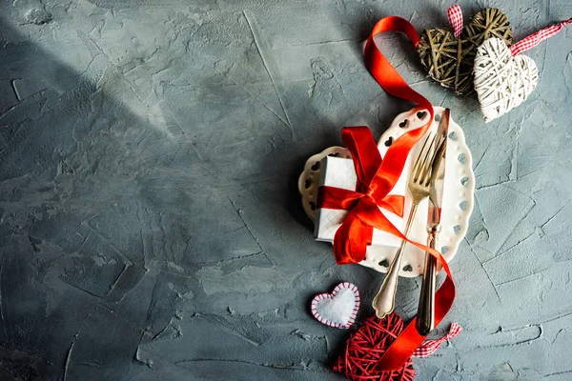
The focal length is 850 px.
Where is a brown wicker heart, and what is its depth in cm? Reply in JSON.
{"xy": [460, 50], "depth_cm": 84.4}
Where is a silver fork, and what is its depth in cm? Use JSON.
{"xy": [418, 195], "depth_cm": 82.3}
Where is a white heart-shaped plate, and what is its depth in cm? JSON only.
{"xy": [451, 193], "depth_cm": 84.6}
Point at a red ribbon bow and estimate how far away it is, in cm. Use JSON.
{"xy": [362, 196], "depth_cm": 80.4}
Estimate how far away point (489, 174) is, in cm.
87.0
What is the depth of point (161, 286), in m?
0.858
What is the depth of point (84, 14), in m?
0.866
